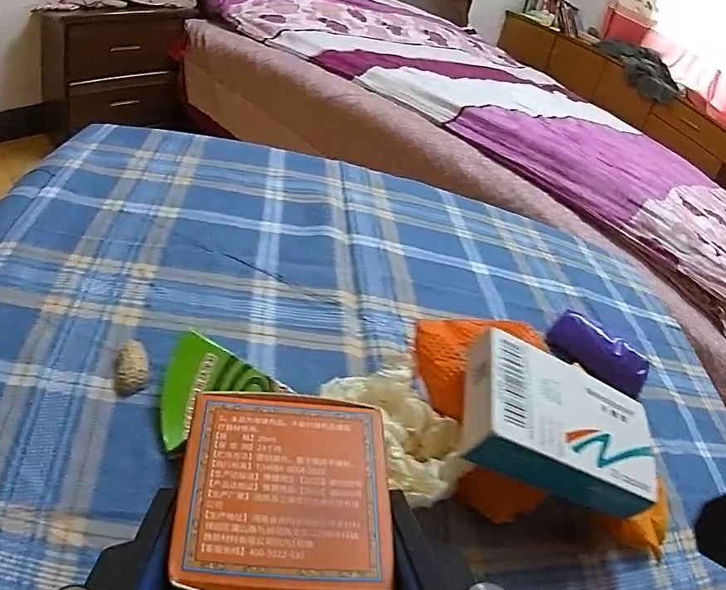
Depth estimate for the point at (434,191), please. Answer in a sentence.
That's 455 mm.
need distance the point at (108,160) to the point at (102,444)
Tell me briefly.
About 257 mm, straight-line.
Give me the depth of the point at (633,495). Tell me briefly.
Approximately 164 mm.
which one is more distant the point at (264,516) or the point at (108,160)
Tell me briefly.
Probably the point at (108,160).
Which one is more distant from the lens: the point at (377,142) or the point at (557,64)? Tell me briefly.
The point at (557,64).
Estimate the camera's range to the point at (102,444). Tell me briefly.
Roughly 170 mm.
